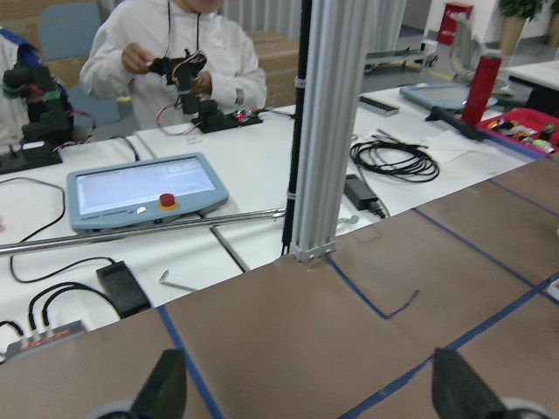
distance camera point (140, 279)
0.679 m.
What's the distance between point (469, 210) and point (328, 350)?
0.491 m.
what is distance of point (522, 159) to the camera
1.217 m.
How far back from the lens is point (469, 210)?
0.831 m.
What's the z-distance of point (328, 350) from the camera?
0.509 m.
